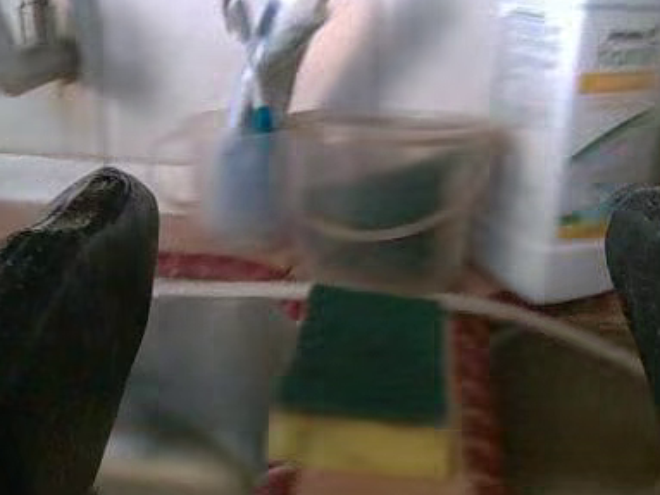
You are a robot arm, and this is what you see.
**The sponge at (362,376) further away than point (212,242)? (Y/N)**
N

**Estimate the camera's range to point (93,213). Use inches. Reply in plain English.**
Seen from the camera, point (93,213) lies at a depth of 3.3 inches.

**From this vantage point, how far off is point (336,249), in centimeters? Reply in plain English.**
Relative to the camera, point (336,249) sits at a depth of 35.9 centimeters.

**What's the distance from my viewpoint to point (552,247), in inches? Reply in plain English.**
Looking through the camera, point (552,247) is about 14.6 inches away.

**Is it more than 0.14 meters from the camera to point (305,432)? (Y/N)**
Y

